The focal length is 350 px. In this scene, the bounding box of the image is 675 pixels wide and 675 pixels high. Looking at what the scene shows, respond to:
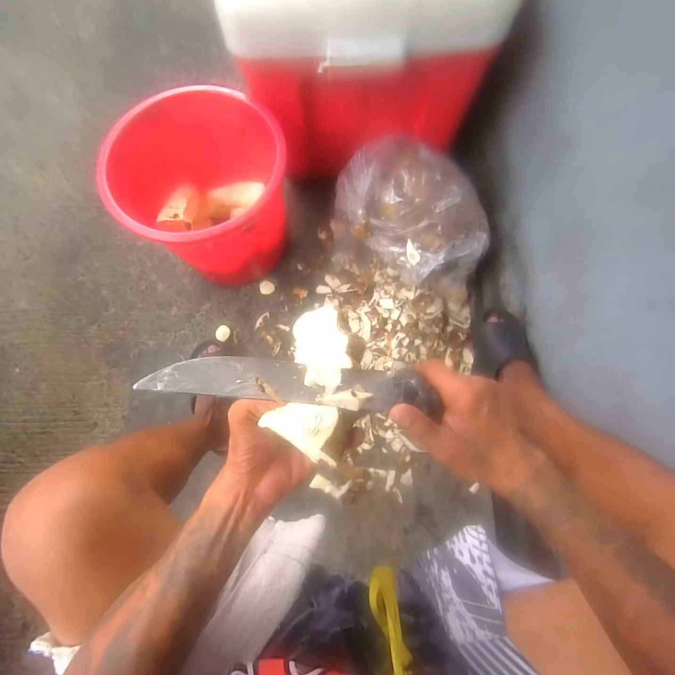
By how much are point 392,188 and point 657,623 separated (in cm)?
65.1

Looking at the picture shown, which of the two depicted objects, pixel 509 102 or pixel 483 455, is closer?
pixel 483 455

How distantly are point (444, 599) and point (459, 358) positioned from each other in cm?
46.9

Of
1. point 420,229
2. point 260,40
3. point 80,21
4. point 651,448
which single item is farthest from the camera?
point 80,21

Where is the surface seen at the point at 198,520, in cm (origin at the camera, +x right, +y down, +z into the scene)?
(-11.6, 15.2, 28.7)

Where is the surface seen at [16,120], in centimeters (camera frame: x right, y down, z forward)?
(-88.7, -60.0, 95.5)

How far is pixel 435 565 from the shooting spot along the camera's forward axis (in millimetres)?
419

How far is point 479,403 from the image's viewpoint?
281 mm

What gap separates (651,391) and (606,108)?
39.7 cm

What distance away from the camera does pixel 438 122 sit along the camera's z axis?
699mm

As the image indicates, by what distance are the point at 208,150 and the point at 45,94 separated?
0.673 metres

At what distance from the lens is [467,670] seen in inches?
13.19

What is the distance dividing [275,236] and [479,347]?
49.4cm

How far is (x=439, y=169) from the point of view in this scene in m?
0.657

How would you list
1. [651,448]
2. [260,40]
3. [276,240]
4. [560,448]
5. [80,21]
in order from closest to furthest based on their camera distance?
[651,448], [560,448], [260,40], [276,240], [80,21]

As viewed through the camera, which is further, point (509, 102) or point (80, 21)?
point (80, 21)

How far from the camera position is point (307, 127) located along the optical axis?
2.283ft

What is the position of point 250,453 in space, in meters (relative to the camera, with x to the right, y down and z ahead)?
(-0.072, 0.096, 0.285)

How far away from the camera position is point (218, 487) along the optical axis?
0.296 metres

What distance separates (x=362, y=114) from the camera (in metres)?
0.696

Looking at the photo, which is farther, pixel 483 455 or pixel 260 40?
pixel 260 40

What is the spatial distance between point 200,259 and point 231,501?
53.4 cm

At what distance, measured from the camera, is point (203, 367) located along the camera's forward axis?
20.5 cm
